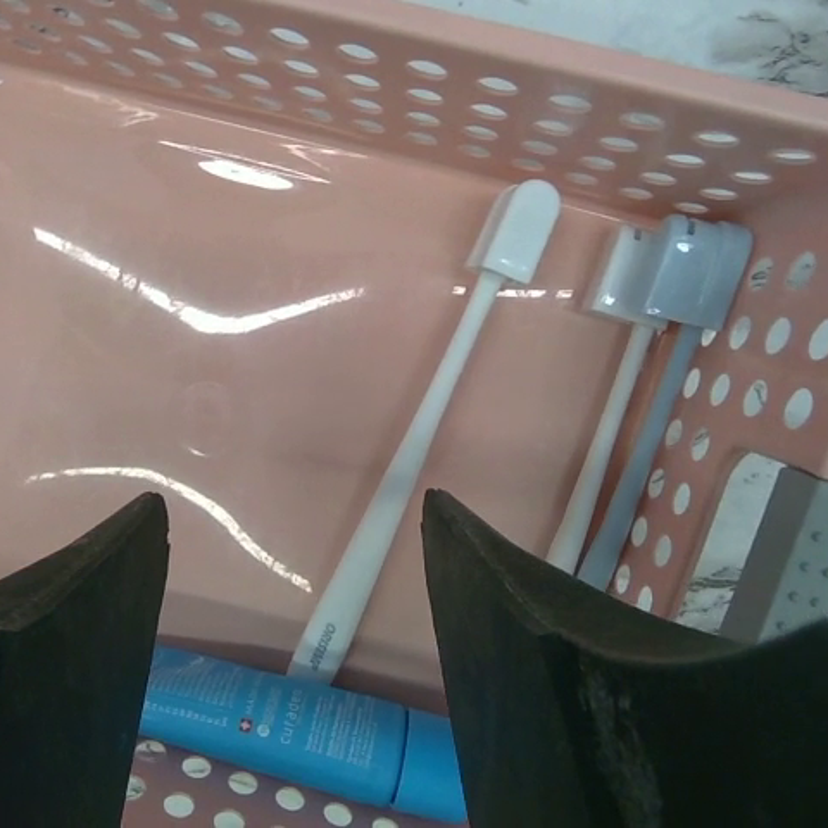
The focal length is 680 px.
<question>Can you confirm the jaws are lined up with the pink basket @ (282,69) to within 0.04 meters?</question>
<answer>No</answer>
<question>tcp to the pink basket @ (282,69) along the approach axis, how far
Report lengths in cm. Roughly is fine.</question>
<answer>Looks like 9 centimeters.</answer>
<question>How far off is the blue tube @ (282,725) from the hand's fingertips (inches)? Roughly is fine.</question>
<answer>My estimate: 3 inches.</answer>
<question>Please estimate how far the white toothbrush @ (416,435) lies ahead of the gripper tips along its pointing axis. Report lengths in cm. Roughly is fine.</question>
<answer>About 5 centimeters, forward only.</answer>
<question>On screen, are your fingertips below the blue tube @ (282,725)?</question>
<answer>No.</answer>
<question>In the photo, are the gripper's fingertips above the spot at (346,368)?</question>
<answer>No.</answer>
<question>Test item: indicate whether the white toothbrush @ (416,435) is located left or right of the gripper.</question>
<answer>Right, I think.</answer>
